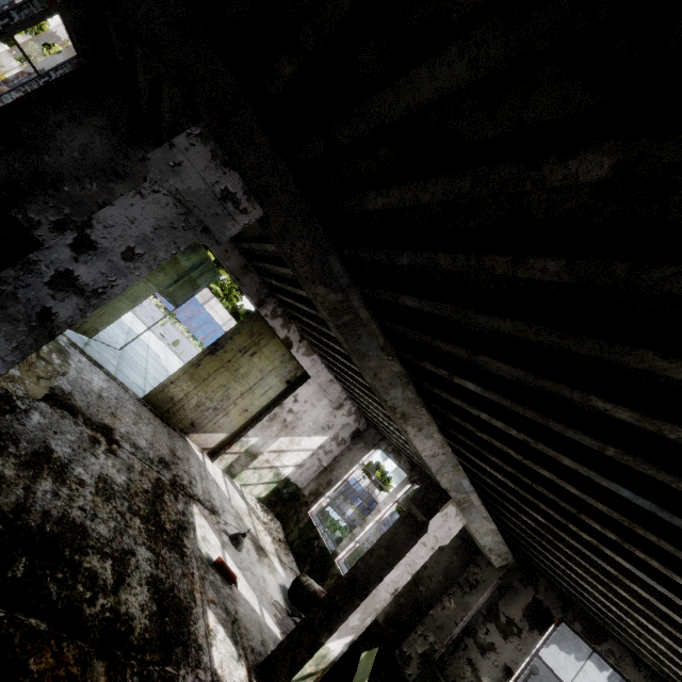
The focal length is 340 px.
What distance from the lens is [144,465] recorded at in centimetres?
678

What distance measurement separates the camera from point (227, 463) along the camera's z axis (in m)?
10.5

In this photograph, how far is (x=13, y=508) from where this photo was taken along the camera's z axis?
3742 mm

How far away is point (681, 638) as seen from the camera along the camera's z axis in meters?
3.68

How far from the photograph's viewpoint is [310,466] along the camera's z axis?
1195cm

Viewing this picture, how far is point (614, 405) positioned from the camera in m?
2.12

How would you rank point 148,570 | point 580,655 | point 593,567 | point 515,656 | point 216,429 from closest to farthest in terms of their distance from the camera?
1. point 593,567
2. point 148,570
3. point 515,656
4. point 216,429
5. point 580,655

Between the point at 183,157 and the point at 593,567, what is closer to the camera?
the point at 183,157

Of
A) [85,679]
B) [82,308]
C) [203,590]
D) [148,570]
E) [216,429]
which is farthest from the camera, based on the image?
[216,429]

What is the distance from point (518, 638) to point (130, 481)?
25.6 ft

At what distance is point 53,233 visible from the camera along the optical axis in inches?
285

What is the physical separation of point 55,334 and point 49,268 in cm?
51

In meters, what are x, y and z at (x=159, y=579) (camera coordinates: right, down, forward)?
(-2.58, 3.38, 4.84)

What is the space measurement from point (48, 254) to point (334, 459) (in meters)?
11.1

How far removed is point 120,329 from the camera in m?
12.7

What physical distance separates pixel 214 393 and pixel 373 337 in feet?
24.2

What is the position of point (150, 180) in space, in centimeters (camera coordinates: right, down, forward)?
(-150, -126, 269)

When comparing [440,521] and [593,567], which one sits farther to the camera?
[440,521]

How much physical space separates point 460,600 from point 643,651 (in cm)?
301

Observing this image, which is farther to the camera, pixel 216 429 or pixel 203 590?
pixel 216 429

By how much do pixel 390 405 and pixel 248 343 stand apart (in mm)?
6479

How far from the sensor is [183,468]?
27.0 ft

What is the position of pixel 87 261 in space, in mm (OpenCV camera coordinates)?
(-1958, -614, 2639)
